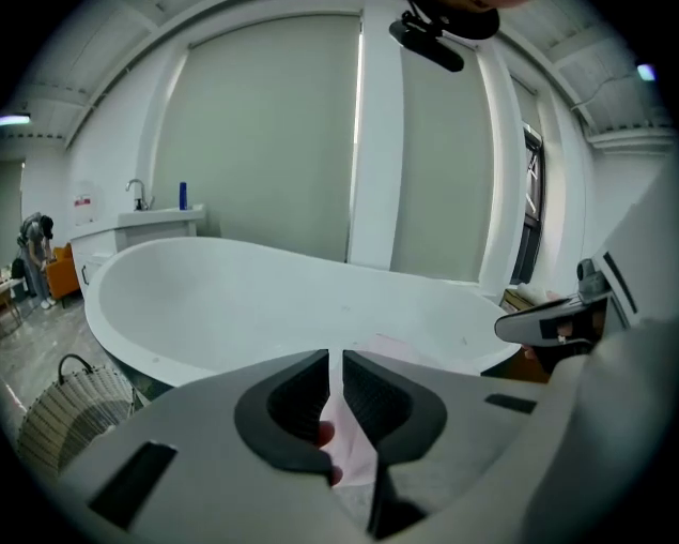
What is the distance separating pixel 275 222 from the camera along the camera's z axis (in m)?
0.878

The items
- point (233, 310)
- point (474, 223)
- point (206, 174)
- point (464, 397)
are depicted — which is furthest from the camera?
point (474, 223)

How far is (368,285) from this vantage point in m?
0.773

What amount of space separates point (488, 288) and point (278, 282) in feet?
4.388

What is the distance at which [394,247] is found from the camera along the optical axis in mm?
931

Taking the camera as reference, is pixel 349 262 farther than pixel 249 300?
Yes

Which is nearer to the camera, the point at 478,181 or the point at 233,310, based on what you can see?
the point at 233,310

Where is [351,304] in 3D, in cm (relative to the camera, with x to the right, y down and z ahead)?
(5.7, 15.8, 77.2)

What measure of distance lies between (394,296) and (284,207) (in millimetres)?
761

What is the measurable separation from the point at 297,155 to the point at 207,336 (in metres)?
0.982

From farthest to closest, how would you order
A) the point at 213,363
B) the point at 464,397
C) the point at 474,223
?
the point at 474,223 → the point at 213,363 → the point at 464,397

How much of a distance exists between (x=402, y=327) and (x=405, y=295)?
0.170 m

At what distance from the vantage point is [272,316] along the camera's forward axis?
0.707m

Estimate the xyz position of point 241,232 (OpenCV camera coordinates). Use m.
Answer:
(-0.602, -0.240, 0.891)

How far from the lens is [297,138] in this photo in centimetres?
73.9

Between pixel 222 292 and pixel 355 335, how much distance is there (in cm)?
65.2

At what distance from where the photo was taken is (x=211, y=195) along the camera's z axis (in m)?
0.812

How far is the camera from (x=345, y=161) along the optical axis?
78.3 centimetres

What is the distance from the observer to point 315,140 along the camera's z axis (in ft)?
2.445

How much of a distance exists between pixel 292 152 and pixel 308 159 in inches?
4.00

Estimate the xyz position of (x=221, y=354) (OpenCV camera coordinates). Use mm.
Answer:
(-481, 339, 533)

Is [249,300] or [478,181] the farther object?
[478,181]

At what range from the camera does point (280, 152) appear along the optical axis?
0.760 m
